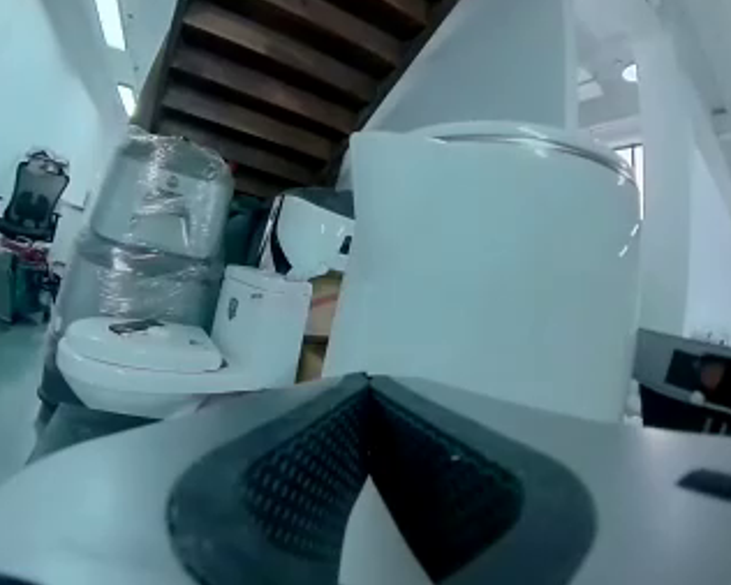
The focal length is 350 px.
Q: How far into the scene is the spot at pixel (x=403, y=126), counting from the camera?
A: 1.90m from the camera.
Q: The spot at pixel (x=68, y=338) or the spot at pixel (x=422, y=105): which one is farther away from the camera?
A: The spot at pixel (x=422, y=105) sits farther back.
Q: Less than 1m from the camera: is that where the spot at pixel (x=385, y=100) is? Return a boolean.
A: false
Q: Any idea how far the spot at pixel (x=385, y=100) is from the spot at pixel (x=422, y=105)?
A: My estimate is 0.37m.
